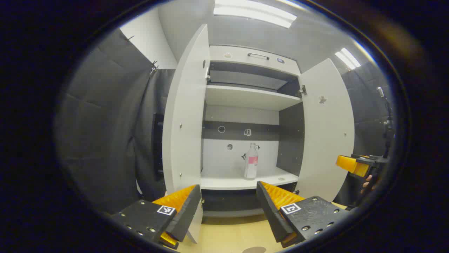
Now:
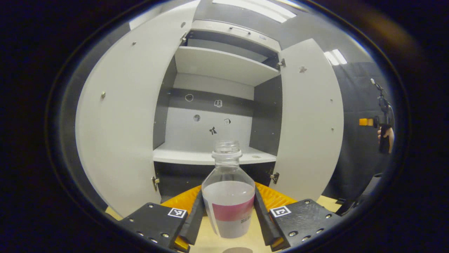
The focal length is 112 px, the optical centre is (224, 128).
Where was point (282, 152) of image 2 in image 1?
[303, 172]
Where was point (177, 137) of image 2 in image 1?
[214, 166]
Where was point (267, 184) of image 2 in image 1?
hidden
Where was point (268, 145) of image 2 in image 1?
[293, 167]
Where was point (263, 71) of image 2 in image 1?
[286, 100]
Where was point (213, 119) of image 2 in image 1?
[244, 147]
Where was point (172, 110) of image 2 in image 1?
[207, 141]
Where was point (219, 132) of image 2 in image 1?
[250, 157]
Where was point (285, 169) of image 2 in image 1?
[305, 186]
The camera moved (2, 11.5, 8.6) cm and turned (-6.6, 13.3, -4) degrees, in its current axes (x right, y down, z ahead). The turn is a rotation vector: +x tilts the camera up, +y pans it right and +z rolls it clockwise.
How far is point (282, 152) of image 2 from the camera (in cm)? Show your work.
Match in image 1: (303, 172)
Lens distortion: too large to triangulate
Estimated depth ≈ 40.7 cm
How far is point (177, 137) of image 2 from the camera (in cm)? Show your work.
Match in image 1: (214, 166)
Lens distortion: too large to triangulate
Estimated depth ≈ 58.6 cm
